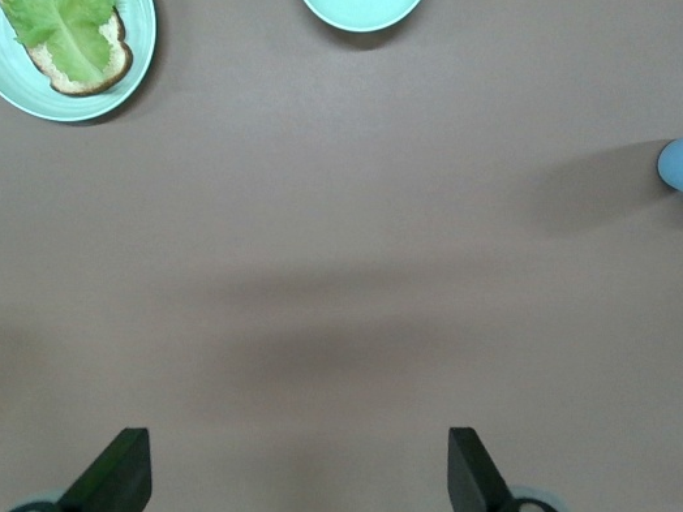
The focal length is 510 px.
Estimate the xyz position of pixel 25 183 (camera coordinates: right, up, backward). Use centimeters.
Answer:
(-35.6, 8.2, -55.7)

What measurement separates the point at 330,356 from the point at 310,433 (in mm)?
103

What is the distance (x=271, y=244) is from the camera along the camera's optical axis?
1.880 feet

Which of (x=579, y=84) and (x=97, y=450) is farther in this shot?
(x=97, y=450)

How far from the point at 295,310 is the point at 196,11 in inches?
13.52

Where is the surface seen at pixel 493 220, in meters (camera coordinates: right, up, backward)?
(0.170, 0.040, -0.570)

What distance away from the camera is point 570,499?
2.100 feet

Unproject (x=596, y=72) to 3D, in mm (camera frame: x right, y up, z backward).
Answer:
(273, 197, -539)

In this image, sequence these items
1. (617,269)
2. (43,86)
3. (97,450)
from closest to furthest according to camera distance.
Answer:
(43,86), (617,269), (97,450)

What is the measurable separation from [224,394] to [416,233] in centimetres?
29.8

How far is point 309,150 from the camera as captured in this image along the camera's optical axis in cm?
55.3

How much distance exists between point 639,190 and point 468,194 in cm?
19.1

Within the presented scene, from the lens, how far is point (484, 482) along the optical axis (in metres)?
0.118

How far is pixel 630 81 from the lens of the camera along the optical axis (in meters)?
0.542

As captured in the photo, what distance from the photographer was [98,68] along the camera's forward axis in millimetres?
507

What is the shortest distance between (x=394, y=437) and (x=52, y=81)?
0.557 metres

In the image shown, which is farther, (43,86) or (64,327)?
(64,327)

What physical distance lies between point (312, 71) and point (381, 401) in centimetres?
39.0

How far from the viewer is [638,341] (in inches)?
23.60

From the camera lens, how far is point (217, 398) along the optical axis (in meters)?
0.610

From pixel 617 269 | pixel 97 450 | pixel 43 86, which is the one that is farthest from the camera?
pixel 97 450

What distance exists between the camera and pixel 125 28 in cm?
52.0
